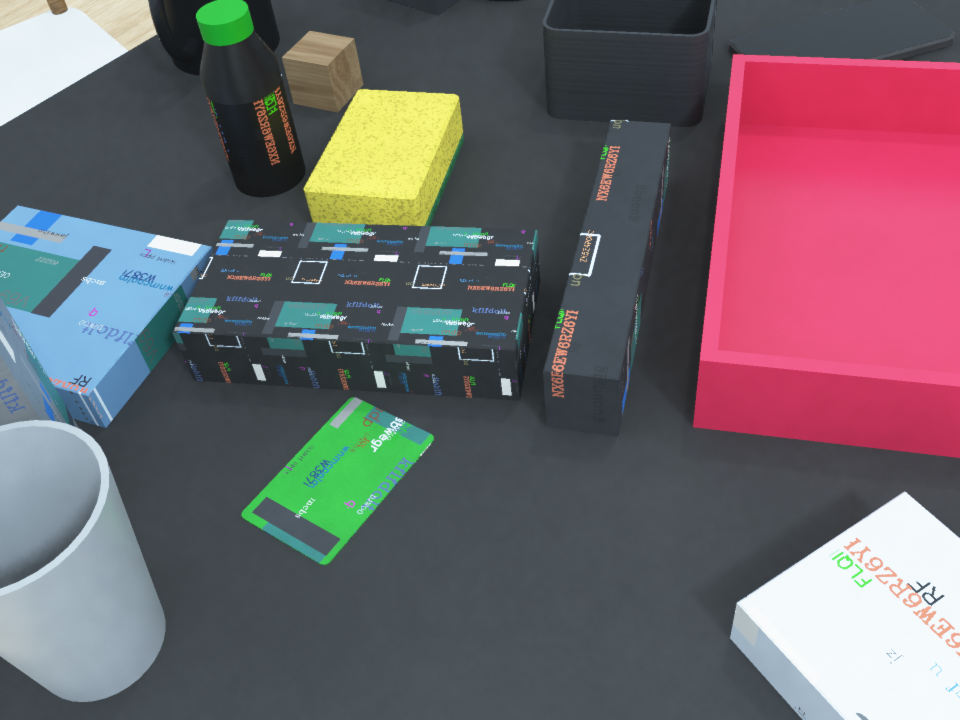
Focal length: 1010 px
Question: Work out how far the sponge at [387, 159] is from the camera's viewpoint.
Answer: About 604 mm

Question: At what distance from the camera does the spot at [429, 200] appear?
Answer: About 606 mm

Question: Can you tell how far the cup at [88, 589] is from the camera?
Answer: About 368 mm

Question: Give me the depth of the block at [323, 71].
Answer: About 686 mm

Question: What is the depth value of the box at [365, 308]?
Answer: About 513 mm

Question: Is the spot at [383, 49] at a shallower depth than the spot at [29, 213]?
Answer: Nope

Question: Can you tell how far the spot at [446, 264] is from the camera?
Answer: About 531 mm

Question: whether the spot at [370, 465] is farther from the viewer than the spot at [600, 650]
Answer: Yep

